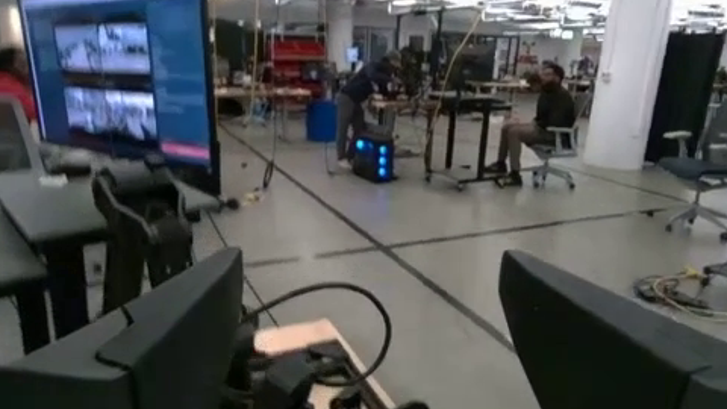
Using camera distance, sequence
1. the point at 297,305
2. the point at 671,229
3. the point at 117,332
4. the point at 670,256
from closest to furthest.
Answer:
the point at 117,332 → the point at 297,305 → the point at 670,256 → the point at 671,229

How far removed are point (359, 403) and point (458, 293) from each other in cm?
265.5

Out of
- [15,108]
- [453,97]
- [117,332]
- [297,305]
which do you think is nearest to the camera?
[117,332]

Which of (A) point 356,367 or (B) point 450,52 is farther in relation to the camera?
(B) point 450,52

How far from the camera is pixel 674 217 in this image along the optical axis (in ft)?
14.855

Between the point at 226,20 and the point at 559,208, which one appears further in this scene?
the point at 226,20

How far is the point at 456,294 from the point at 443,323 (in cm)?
36.0

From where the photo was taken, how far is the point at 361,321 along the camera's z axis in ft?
8.873

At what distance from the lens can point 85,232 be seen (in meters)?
1.047

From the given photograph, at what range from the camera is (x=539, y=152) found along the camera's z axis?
17.837 feet

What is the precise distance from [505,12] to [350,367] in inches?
229.78

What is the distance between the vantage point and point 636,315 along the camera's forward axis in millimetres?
77

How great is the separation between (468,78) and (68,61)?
4421 millimetres

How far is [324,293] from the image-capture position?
9.733 feet

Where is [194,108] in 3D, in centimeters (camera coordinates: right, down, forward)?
(-37.5, -21.4, 105.6)

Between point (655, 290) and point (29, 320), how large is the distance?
3488mm

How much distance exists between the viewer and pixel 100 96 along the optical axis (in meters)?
1.194

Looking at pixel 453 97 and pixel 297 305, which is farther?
pixel 453 97

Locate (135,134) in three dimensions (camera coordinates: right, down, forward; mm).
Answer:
(-565, -174, 1169)

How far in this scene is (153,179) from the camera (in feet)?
1.787

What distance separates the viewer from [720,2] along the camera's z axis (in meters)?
5.244

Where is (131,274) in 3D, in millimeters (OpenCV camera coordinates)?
(-291, 88, 595)

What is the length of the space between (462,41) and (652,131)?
2.450 metres
